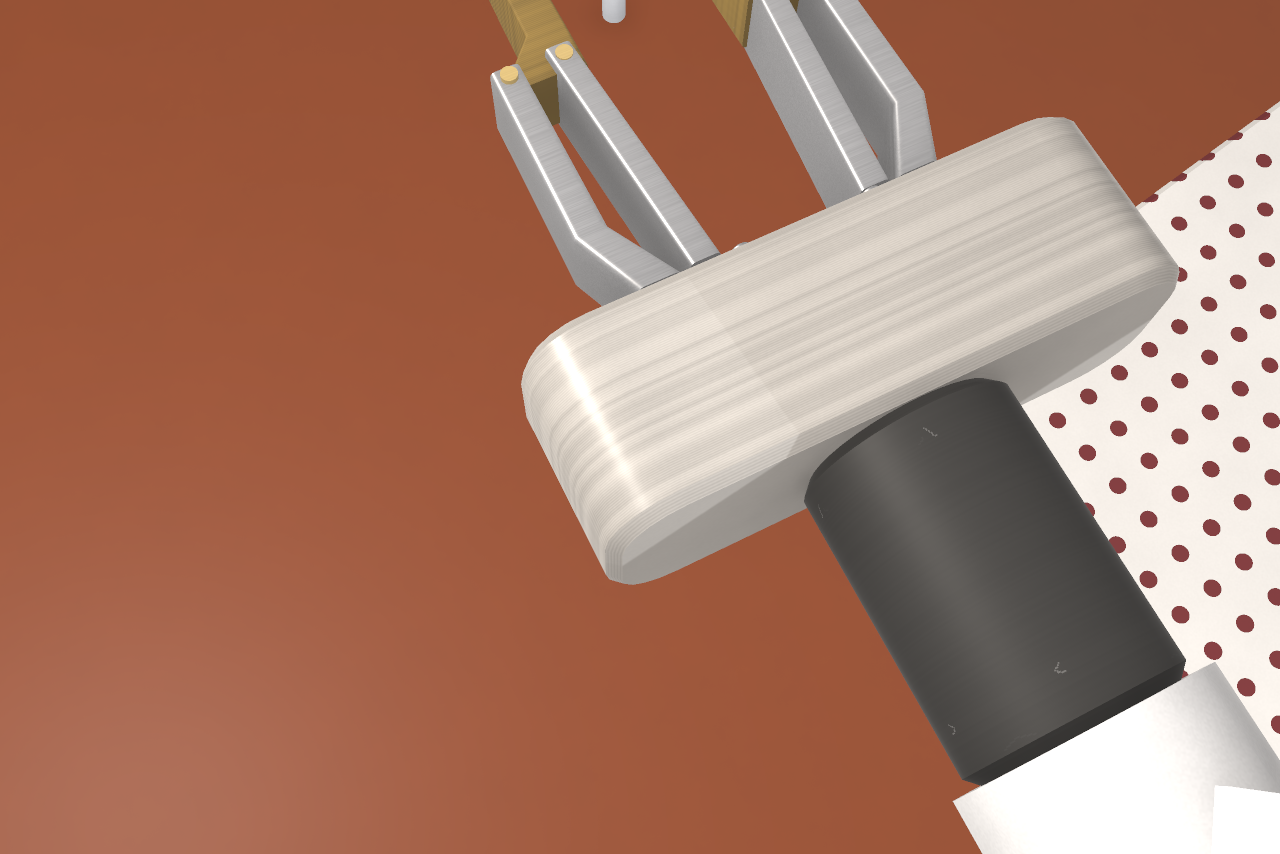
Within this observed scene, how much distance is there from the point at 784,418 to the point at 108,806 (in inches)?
47.66

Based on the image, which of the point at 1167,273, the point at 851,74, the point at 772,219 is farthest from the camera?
the point at 772,219

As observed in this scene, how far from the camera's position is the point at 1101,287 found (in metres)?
0.297

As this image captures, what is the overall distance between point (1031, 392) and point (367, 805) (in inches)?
43.28

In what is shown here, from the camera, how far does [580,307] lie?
1.496 meters

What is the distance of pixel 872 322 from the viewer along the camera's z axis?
0.962ft

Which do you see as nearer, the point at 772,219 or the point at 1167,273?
the point at 1167,273

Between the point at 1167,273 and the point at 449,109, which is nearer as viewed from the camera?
the point at 1167,273

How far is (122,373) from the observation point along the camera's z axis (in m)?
1.462

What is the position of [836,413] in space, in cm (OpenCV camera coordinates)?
(4.1, -0.3, 28.5)

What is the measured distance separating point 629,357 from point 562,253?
0.196ft

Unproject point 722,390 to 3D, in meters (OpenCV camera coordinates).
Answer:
(0.018, -0.008, 0.287)

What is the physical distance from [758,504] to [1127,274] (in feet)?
0.315

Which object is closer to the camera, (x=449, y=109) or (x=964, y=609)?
(x=964, y=609)

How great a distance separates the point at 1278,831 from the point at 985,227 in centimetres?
13.7

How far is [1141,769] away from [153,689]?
1.247 metres

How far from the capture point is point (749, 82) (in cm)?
160.3

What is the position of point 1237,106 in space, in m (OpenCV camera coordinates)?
(0.707, -0.379, 1.598)

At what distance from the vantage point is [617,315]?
0.293 m

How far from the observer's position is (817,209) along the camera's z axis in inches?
60.74

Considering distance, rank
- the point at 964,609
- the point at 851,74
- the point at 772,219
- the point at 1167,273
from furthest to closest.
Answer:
the point at 772,219, the point at 851,74, the point at 1167,273, the point at 964,609

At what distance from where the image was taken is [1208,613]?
0.422 meters

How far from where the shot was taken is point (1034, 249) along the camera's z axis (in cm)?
30.1
